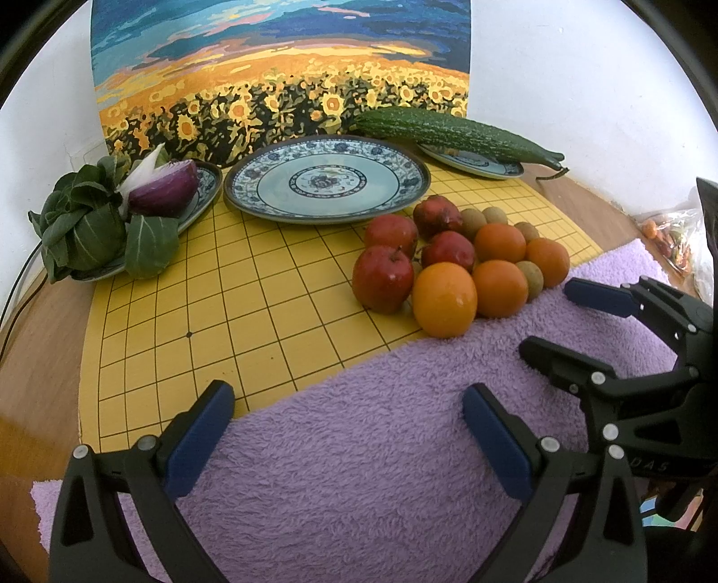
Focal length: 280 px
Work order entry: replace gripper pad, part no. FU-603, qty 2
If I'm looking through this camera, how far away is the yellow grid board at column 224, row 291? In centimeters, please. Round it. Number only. 15
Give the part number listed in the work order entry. FU-603
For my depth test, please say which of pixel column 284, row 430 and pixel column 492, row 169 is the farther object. pixel column 492, row 169
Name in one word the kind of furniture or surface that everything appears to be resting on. Table
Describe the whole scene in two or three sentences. A yellow grid mat holds red and orange fruit, small brown round items and blue patterned plates, with leafy greens and a purple vegetable on the left plate and a long green vegetable on the right one. A fuzzy purple cloth lies in front, and a colourful picture of sunflowers stands behind. Black gripper parts with dark blue pads reach in from the bottom and right.
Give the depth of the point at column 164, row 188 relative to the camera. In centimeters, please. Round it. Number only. 15
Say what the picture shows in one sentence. The picture shows fruit, vegetables and decorated plates laid out in front of a robot's black grippers.
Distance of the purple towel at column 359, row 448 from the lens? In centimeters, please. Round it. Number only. 10
